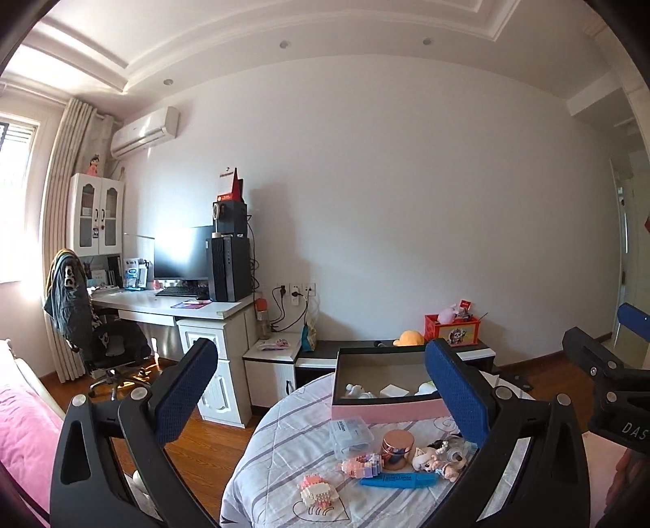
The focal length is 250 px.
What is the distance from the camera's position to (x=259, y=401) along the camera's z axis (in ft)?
4.342

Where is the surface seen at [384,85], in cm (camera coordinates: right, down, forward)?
(49.7, -137.8, 148.9)

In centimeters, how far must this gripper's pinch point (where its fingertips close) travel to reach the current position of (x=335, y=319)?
152.2

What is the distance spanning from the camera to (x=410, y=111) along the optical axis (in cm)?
148.3

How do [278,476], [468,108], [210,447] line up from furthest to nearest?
[468,108]
[210,447]
[278,476]

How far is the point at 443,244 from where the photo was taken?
1513 mm

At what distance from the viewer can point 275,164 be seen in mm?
1615

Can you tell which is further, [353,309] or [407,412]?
[353,309]

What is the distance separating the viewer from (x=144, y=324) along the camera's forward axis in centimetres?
188.2

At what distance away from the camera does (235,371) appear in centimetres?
121.4

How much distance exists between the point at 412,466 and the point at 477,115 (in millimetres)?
2182

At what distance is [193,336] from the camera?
1.154 metres

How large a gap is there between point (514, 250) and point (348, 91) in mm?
1714

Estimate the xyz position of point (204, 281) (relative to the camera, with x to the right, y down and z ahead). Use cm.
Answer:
(-79.6, 9.8, 161.9)

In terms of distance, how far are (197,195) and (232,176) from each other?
50.5cm

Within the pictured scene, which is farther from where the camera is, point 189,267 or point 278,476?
point 189,267

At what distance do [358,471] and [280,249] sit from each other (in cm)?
147.2

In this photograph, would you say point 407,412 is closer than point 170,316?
Yes

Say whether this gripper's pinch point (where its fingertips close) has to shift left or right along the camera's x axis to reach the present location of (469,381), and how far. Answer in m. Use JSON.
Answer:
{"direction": "right", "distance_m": 0.056}

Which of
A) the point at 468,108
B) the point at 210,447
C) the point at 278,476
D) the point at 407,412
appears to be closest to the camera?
the point at 278,476

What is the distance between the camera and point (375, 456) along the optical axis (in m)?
0.272

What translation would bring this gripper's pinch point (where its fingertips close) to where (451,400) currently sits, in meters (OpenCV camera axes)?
(0.054, 0.019, -0.051)

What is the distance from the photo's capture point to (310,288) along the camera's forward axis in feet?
5.327

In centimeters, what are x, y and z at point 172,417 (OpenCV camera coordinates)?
(-5.1, 5.3, 6.5)

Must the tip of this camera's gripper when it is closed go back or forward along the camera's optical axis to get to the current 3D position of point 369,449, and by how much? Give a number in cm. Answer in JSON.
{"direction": "forward", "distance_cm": 15.0}

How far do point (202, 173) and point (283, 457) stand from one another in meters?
1.912

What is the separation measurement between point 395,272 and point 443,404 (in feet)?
4.070
